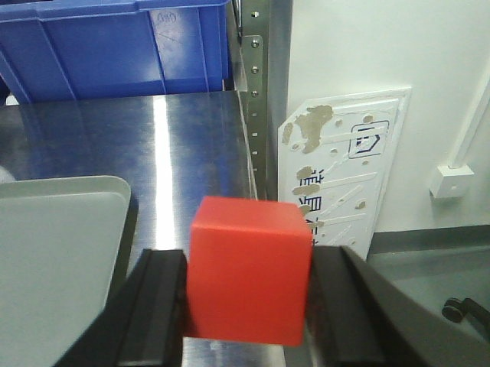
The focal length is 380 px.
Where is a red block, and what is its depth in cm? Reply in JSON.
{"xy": [250, 259], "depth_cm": 9.7}
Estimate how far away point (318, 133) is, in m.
0.883
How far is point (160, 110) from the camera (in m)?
0.533
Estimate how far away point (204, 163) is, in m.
0.440
